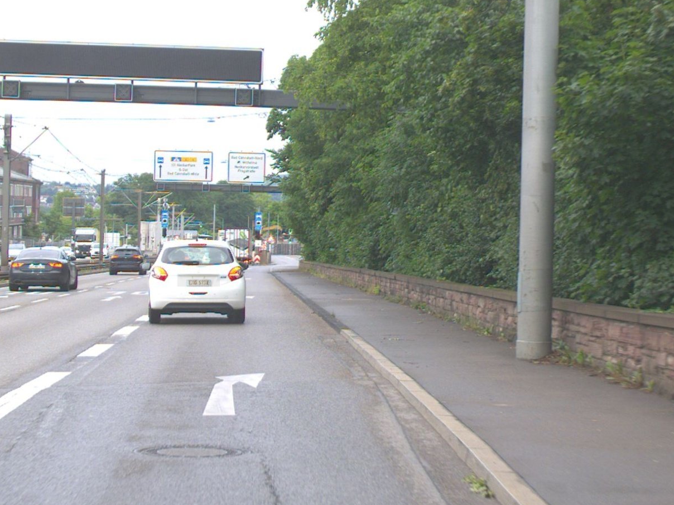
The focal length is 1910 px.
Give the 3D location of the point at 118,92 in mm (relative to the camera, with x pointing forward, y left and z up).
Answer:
(53989, 6204, 4514)

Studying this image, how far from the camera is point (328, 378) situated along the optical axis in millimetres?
18971

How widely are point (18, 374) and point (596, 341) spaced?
5.98 meters

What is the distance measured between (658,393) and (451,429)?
3365 millimetres

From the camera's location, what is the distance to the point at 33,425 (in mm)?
13996

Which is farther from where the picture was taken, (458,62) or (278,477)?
(458,62)

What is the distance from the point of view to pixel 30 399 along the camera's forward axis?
16.1 m

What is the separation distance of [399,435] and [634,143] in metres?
7.80

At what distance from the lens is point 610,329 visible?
19.3 metres

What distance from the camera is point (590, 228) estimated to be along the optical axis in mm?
22370

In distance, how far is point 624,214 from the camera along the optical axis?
2116cm

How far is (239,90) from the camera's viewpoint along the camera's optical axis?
54139 mm

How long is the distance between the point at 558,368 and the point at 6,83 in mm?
36336

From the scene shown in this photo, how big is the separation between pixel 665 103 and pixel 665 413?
539cm

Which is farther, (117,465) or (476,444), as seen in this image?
(476,444)

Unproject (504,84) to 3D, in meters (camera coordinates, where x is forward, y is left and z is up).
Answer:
(25.55, -2.24, 2.23)

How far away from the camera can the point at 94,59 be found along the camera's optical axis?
53554mm

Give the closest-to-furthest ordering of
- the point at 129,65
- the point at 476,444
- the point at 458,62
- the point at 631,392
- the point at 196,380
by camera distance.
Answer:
the point at 476,444
the point at 631,392
the point at 196,380
the point at 458,62
the point at 129,65

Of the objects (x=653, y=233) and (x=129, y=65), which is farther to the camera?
(x=129, y=65)

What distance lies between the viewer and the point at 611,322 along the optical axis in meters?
19.3

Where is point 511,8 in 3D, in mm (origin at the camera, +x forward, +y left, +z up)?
(24505, -2239, 3102)

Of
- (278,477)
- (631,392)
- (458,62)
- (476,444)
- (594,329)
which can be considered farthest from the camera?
(458,62)

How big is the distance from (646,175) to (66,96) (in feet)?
116
